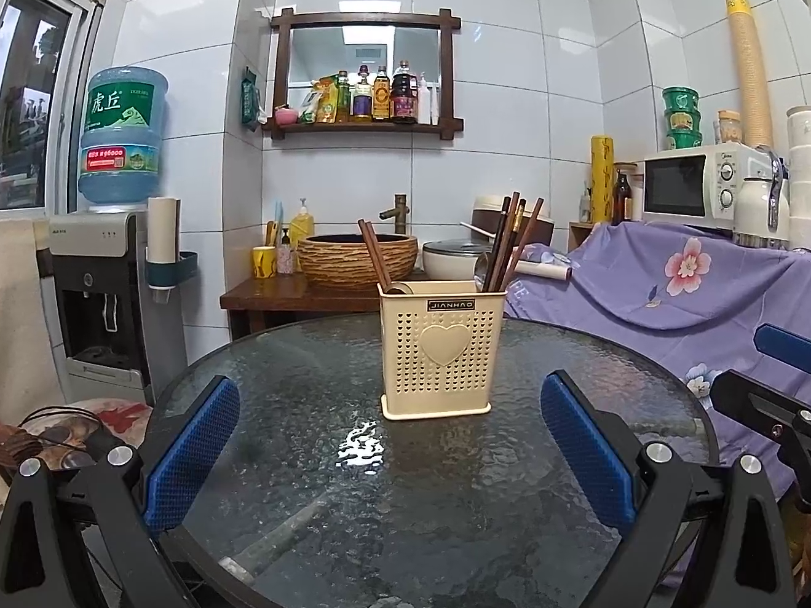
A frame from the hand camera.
> For a 20 centimeters opening, is the cream perforated utensil holder located at (441,332) narrow enough? Return a boolean.
True
> Where along the depth axis is the cream perforated utensil holder located at (441,332), counting from the camera? (Unit: cm) Just the number.
40.9
